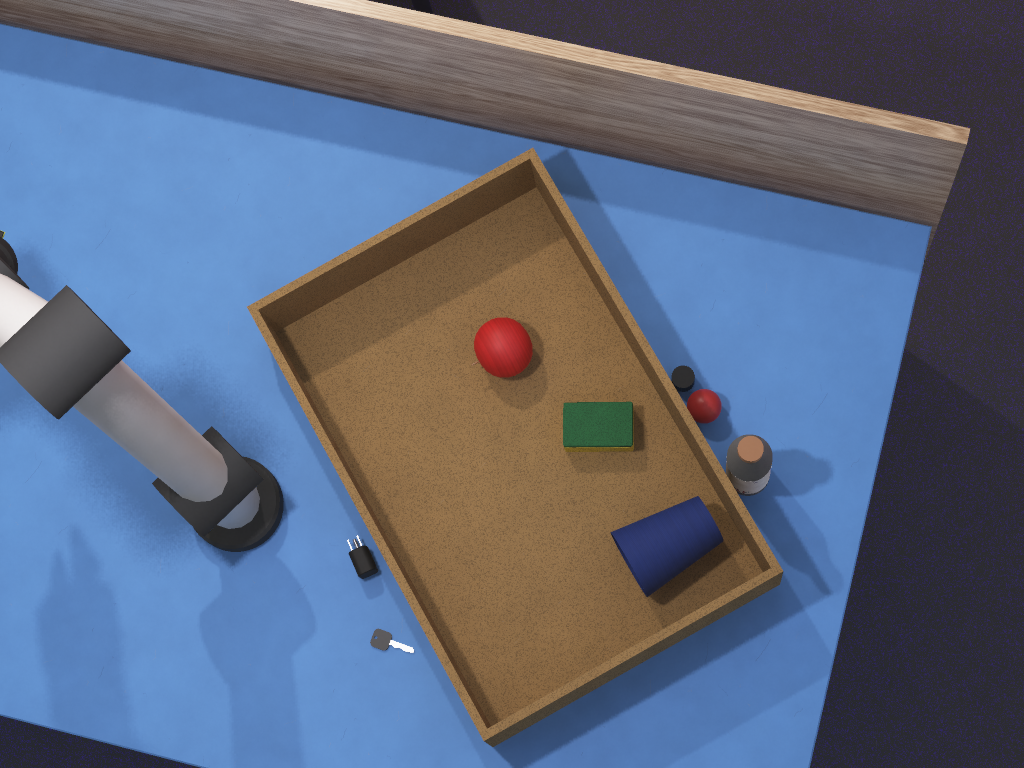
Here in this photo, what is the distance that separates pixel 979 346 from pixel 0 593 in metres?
1.625

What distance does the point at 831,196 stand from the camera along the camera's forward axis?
9.666 ft

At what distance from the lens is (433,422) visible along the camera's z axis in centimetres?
285.5

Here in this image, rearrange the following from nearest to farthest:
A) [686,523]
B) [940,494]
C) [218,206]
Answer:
[686,523], [218,206], [940,494]

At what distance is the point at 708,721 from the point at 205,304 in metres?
0.822

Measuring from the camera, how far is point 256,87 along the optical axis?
2973 millimetres

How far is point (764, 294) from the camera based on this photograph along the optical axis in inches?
112.60

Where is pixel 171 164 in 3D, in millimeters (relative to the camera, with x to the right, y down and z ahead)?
(-440, -284, 2960)

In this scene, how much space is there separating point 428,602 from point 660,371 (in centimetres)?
40.6

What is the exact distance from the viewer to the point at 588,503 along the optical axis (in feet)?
9.245

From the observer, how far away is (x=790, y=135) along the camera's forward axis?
2755 millimetres

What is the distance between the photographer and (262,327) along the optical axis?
9.114 feet

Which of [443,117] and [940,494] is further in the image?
[940,494]

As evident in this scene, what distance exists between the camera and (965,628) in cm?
355.2

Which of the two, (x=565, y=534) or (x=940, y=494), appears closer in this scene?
(x=565, y=534)

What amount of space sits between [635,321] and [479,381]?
23.5 centimetres

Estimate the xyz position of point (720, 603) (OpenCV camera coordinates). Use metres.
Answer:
(0.242, 0.255, 2.662)
